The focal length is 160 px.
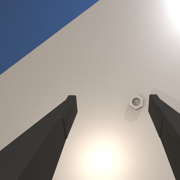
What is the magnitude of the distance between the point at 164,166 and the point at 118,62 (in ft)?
0.738

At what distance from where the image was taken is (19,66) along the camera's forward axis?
18.07 inches

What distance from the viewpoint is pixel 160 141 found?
0.942 feet

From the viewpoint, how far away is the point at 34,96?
0.414m

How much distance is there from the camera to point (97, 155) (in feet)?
1.057

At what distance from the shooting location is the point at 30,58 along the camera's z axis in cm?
45.4

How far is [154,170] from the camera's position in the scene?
278mm

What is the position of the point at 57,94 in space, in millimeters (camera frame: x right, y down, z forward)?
(-72, 9, 394)

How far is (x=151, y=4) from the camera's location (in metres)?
0.373

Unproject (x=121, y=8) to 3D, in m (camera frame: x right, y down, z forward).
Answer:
(0.079, -0.203, 0.399)

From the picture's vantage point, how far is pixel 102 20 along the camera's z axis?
1.341 ft

